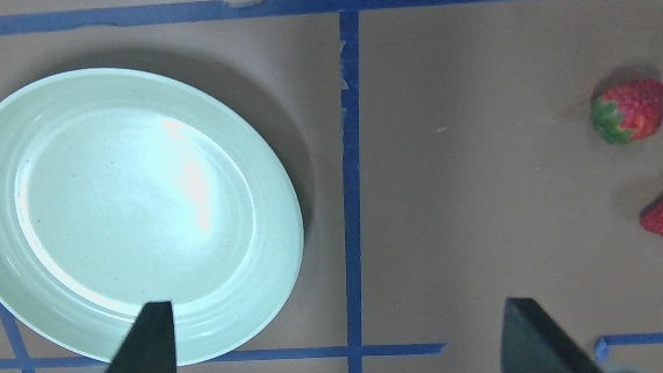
Q1. Can you tell me if the plate located at 116,190 is right or left of the strawberry located at 628,111 in this shot?
A1. left

Q2. Moving the plate located at 116,190 toward the strawberry located at 628,111: up or down, as seen in the picture?
A2. up

Q3. Does moving the gripper forward 20cm result in the fingertips stopping short of the strawberry located at 628,111?
A3. no

